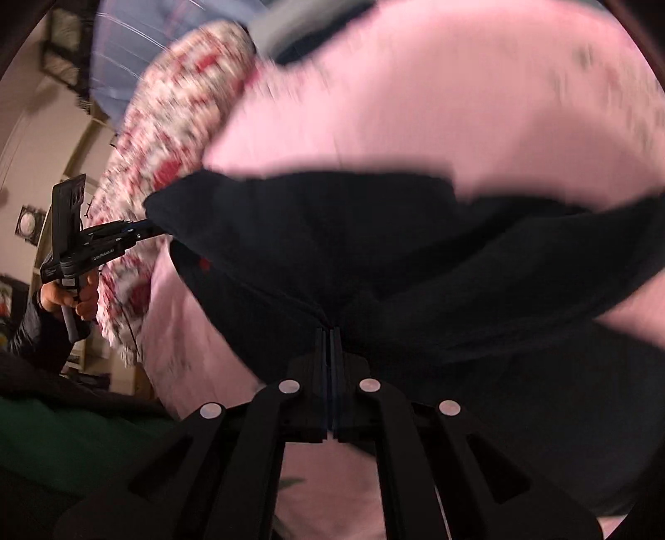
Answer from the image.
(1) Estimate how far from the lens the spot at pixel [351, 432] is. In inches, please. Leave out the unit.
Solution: 2.5
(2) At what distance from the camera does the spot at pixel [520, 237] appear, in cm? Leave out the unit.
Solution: 12.3
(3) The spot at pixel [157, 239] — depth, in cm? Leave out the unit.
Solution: 42.5
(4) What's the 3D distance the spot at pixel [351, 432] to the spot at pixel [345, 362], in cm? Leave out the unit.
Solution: 3.3
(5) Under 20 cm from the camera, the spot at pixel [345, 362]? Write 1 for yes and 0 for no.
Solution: 1
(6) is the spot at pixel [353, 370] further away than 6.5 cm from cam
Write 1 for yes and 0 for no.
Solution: 1
